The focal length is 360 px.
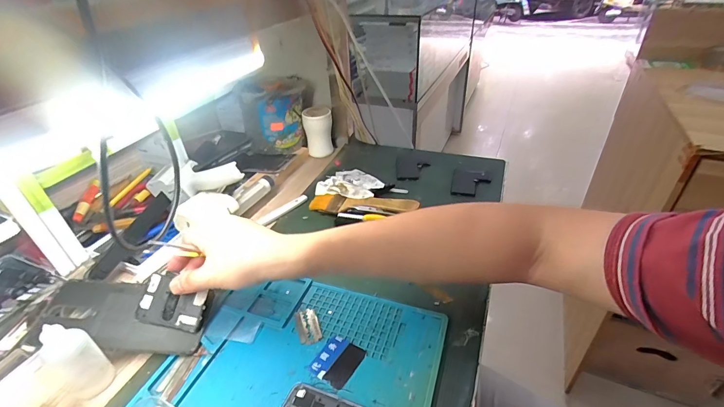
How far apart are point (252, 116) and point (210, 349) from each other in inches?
15.64

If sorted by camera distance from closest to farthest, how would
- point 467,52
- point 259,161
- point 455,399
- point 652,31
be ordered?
point 455,399 → point 259,161 → point 652,31 → point 467,52

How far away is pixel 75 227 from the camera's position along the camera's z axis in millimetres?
496

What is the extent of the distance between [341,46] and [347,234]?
1.369ft

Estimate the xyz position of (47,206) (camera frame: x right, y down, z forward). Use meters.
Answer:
(-0.369, 0.004, 0.418)

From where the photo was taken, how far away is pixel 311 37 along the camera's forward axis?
62.1 centimetres

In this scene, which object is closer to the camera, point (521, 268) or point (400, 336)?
point (521, 268)

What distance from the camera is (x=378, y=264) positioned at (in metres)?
0.328

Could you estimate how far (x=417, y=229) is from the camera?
12.30 inches

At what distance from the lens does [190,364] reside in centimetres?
34.3

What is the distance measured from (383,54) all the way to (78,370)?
1.250 metres

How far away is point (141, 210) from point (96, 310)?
7.57 inches

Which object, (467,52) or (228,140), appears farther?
(467,52)

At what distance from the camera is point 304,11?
18.77 inches

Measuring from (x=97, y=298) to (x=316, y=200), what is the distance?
0.944 feet

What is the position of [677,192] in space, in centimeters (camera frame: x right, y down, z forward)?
(55.9, -1.9, 63.2)

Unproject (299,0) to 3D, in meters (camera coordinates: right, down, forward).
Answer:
(-0.081, -0.261, 0.459)

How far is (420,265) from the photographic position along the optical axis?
1.058 ft

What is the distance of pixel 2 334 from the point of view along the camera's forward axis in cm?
38.2

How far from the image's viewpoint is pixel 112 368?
0.344 metres

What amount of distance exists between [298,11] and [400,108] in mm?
830

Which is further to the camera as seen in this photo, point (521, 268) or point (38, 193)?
point (38, 193)

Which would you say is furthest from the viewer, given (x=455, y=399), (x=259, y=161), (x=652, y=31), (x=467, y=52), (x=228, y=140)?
(x=467, y=52)
